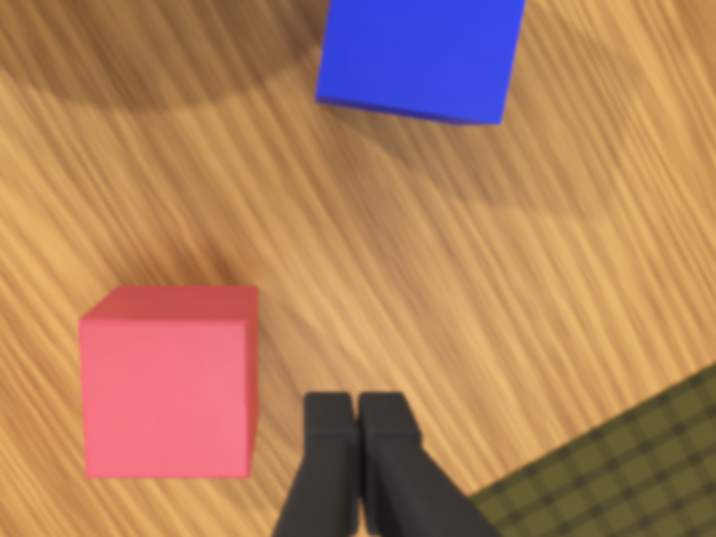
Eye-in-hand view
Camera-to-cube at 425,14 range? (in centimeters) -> 18.3 cm
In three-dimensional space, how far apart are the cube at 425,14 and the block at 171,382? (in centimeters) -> 11.9 cm
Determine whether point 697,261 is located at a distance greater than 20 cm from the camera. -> Yes
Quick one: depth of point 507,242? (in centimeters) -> 24.6 cm
